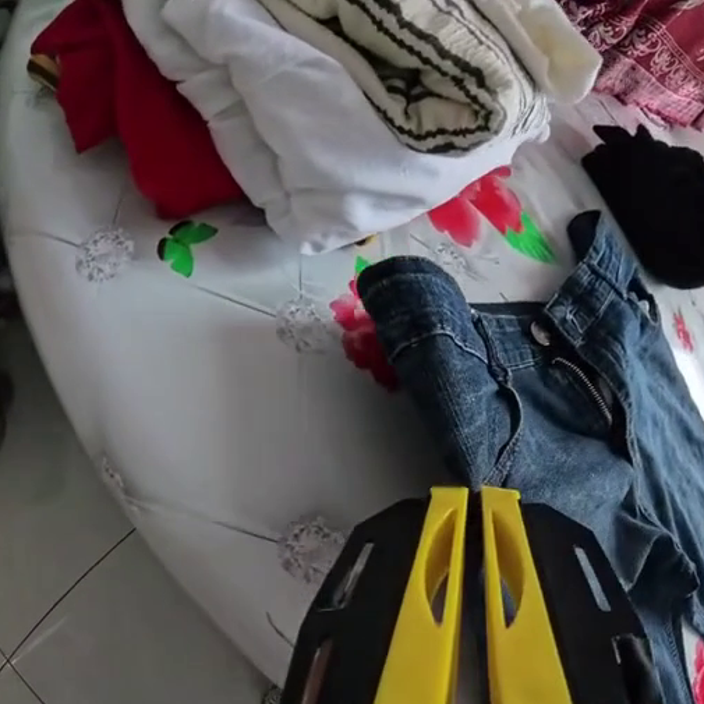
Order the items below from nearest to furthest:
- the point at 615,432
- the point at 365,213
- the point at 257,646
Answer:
the point at 257,646 < the point at 365,213 < the point at 615,432

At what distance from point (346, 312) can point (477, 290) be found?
13.4 cm

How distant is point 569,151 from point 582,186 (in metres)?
0.084

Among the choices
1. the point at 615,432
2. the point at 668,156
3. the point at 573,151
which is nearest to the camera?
the point at 615,432

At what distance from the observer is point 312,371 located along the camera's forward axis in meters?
0.253

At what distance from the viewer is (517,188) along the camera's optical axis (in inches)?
17.54

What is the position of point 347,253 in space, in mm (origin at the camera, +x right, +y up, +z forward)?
(-5, 75, 307)

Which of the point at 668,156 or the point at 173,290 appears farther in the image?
the point at 668,156

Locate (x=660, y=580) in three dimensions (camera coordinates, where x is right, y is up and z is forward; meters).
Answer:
(0.319, -0.225, 0.270)

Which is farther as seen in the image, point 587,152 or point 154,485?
point 587,152

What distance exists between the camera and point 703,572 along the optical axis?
13.19 inches

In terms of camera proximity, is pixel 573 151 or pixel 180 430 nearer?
pixel 180 430

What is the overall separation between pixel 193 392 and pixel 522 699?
218 mm

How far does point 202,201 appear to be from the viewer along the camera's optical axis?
250mm

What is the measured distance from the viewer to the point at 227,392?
22.9 centimetres

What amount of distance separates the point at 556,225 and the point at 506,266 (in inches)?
5.91

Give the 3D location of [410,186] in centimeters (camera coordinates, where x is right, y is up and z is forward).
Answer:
(2.8, 9.8, 22.8)

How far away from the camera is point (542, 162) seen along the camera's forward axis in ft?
1.678

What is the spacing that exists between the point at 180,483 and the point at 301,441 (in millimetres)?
73

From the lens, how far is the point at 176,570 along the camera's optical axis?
0.647 feet

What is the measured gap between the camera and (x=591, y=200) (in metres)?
0.548

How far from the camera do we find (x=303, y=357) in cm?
25.4

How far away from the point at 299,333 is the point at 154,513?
136mm
